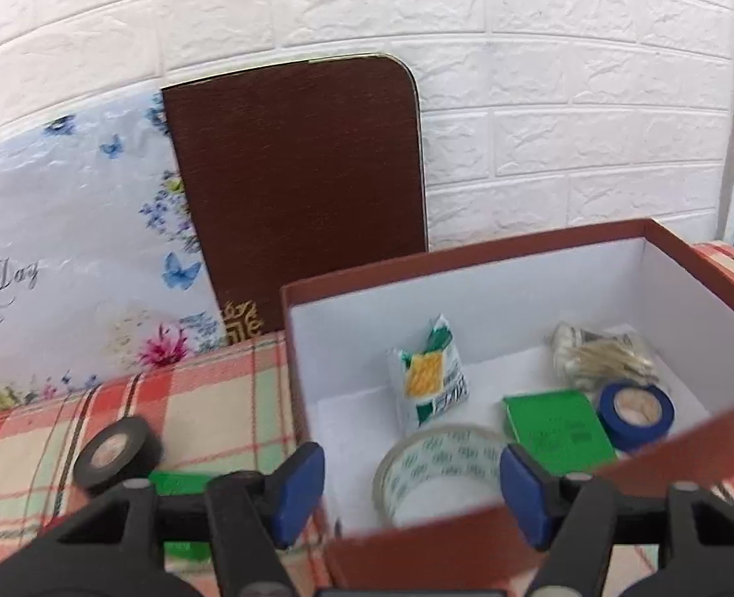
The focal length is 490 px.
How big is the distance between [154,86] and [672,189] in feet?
1.874

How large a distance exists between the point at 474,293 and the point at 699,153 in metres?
0.432

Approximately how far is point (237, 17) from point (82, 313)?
27.6 cm

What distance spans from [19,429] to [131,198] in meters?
0.231

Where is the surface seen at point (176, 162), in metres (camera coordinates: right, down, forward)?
(-0.149, -0.108, 0.356)

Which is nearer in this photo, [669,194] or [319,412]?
[319,412]

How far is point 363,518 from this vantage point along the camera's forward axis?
0.261 metres

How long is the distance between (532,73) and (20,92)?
452mm

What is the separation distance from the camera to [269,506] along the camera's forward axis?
3.60 inches

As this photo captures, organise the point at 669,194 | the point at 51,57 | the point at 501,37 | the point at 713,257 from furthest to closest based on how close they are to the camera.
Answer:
the point at 669,194 → the point at 713,257 → the point at 501,37 → the point at 51,57

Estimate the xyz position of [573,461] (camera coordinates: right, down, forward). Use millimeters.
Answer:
(121, 94, 260)

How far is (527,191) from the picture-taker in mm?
471

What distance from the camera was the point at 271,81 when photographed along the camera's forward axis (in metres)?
0.350

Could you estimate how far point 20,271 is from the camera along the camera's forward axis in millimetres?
348

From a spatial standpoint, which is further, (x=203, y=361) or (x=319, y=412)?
(x=203, y=361)

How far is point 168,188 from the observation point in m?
0.362

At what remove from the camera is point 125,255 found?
0.373 metres

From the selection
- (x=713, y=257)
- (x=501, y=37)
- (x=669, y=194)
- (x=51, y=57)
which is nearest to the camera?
(x=51, y=57)

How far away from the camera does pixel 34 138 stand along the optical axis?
312 millimetres

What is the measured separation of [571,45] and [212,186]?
0.355 metres

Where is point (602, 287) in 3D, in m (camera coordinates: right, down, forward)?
(0.175, -0.011, 0.340)

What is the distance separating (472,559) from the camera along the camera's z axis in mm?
184

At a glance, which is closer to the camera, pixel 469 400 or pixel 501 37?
pixel 469 400
